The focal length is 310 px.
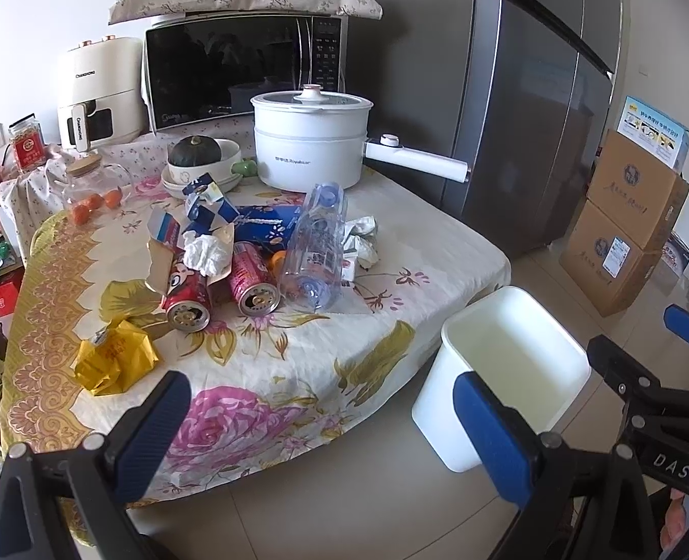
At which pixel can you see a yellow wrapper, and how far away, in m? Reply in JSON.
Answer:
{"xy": [113, 360], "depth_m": 0.249}

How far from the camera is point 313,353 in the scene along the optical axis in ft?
1.019

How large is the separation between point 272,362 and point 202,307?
9.2cm

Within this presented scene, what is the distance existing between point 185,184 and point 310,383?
0.421 meters

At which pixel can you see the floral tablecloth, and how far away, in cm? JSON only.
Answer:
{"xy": [253, 373], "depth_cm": 28.6}

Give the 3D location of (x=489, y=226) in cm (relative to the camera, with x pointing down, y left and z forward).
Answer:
(-14.4, -39.4, 77.2)

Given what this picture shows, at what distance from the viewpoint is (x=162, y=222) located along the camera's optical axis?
1.120 feet

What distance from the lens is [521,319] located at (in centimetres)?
50.1

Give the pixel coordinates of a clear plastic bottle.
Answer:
(314,243)

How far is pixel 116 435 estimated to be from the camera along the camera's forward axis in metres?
0.060

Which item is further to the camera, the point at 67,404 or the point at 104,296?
the point at 104,296

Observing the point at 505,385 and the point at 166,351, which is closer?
the point at 166,351

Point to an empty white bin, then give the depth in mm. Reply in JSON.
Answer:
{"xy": [507, 378], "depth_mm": 538}

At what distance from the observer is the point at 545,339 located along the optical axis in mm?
464

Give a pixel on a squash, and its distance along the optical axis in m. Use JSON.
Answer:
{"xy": [197, 156], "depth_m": 0.495}

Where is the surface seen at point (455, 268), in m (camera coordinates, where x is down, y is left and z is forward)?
(-0.018, -0.165, 0.444)

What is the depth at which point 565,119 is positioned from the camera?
0.659m

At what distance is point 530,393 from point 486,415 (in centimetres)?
54.3

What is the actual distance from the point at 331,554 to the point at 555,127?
111.1 cm

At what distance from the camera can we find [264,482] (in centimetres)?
45.1

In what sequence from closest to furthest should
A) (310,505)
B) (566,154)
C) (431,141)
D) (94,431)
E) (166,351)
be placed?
(94,431) → (166,351) → (310,505) → (431,141) → (566,154)

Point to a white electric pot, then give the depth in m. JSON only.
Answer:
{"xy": [309, 139], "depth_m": 0.489}

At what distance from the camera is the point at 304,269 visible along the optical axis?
281 mm
